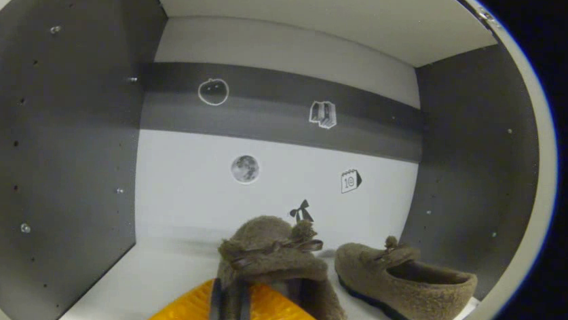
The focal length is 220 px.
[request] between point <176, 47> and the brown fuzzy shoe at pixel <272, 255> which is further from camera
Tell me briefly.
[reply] Point <176, 47>, I'd say.
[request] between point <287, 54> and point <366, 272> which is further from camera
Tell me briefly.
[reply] Point <287, 54>, I'd say.
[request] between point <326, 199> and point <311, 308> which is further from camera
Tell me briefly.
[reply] Point <326, 199>, I'd say.
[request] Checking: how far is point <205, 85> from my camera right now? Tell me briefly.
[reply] Around 11 inches.
